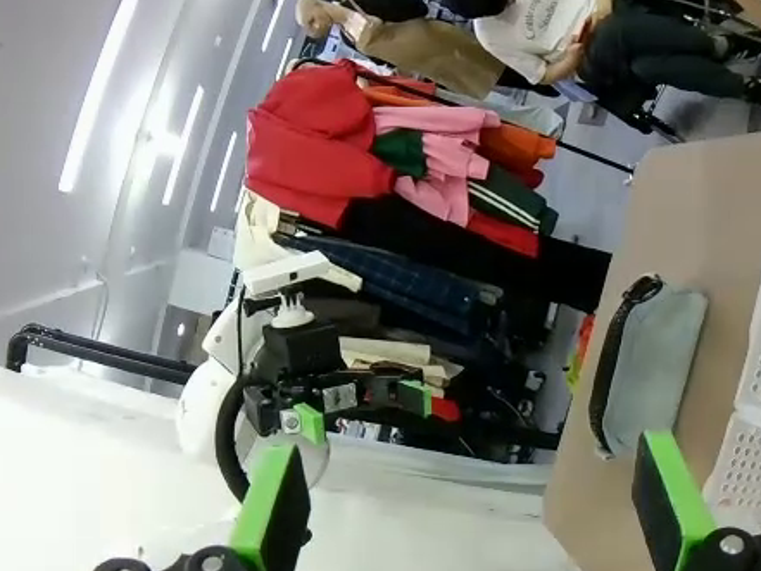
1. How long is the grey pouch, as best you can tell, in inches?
8.0 inches
